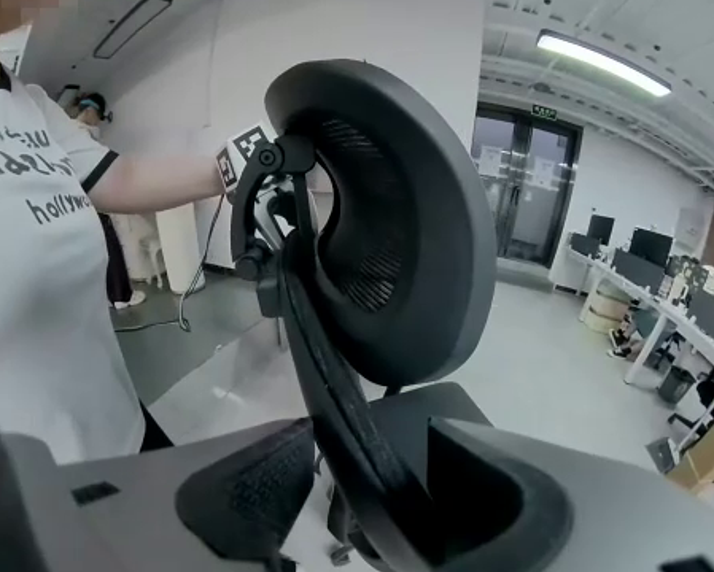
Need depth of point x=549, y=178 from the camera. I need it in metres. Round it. 2.99 metres
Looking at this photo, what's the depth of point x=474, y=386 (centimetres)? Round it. 147 centimetres
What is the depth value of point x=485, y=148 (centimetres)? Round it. 320 centimetres
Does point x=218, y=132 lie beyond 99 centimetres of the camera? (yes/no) yes
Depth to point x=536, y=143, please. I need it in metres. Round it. 2.88 metres
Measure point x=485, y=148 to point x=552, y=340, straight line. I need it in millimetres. 2962 millimetres
